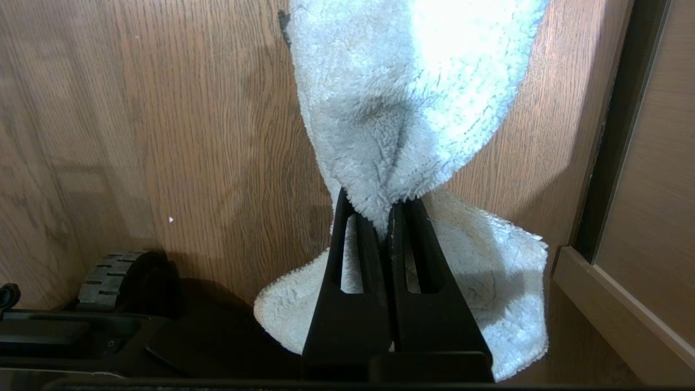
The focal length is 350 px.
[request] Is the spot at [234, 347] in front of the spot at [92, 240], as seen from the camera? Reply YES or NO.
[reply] YES
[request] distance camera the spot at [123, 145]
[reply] About 0.482 m from the camera.
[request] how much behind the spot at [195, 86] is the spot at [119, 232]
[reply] 0.080 m, approximately.
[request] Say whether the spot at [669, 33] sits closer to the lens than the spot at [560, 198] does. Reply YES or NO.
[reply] YES
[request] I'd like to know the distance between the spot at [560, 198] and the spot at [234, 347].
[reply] Just about 0.494 m.
